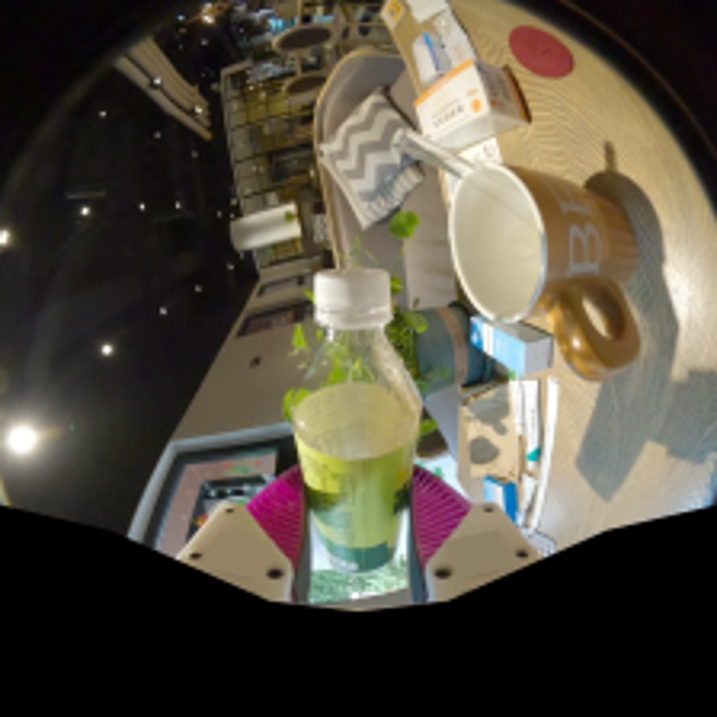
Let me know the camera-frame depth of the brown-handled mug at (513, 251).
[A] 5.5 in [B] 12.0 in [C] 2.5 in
A
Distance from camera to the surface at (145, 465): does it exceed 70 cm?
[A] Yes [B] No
A
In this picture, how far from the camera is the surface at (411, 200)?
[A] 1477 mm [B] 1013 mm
B
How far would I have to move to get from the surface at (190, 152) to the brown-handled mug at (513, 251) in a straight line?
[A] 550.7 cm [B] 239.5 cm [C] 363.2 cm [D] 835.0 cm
A
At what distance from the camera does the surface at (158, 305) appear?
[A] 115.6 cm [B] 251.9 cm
B
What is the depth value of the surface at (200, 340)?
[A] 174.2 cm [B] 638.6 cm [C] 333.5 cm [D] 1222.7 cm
C
